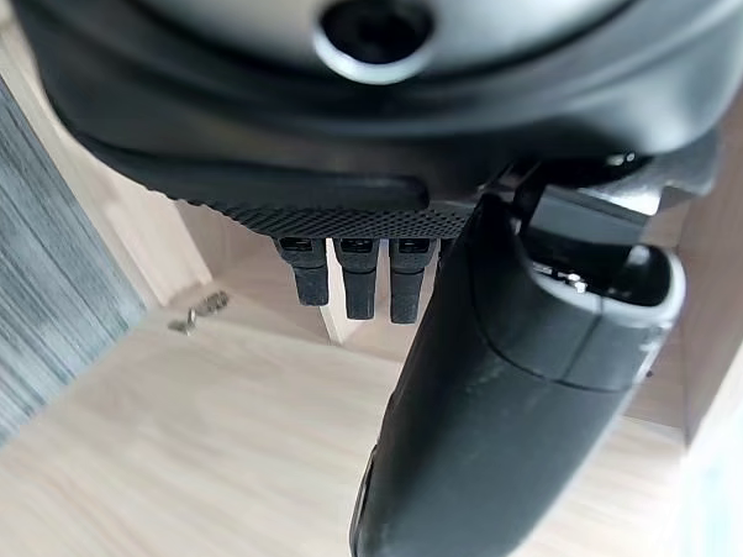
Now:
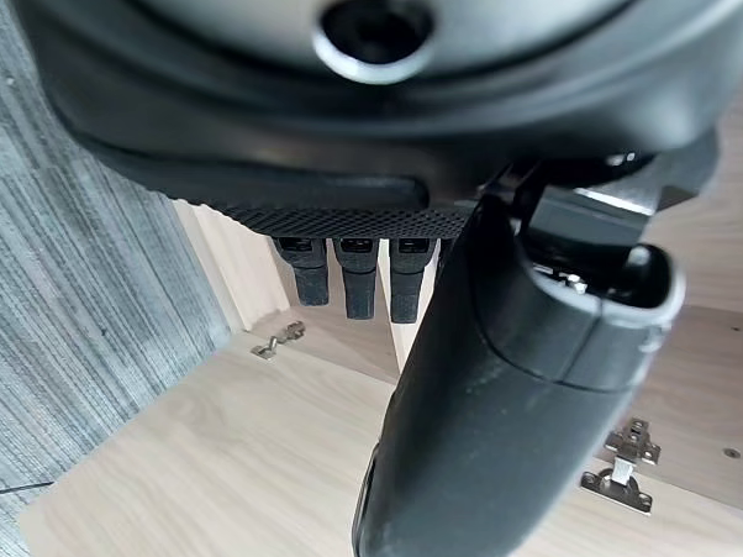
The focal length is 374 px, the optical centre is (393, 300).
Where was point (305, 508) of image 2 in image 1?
[234, 480]
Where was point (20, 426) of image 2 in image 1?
out of view
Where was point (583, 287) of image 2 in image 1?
on the gripper
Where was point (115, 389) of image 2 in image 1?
[12, 381]
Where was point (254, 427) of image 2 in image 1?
[175, 405]
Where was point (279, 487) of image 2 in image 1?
[205, 462]
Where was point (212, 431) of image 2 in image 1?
[128, 415]
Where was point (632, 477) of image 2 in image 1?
hidden
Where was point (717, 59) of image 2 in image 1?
on the gripper
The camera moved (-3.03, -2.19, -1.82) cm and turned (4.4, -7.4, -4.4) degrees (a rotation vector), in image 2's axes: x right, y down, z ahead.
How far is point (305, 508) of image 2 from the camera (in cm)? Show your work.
Same point in image 1: (234, 480)
Lens distortion: small
Corrected for the turn = (234, 480) rotated by (-4.4, 7.4, 4.4) degrees = (269, 496)
Disparity in x = 269 - 305 = -36 px
Pixels from centre = 269 - 393 = -124 px
Depth = (focal length · move right - pixels from centre · move ahead) / disparity = (374 · (-3.03) - (-124) · (-1.82)) / (-36) = (-1133.22 - 225.68) / (-36) = -1358.9 / (-36) = 37.7 cm
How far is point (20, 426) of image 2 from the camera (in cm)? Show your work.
Same point in image 1: out of view, so can't triangulate
Depth ≈ 54.3 cm
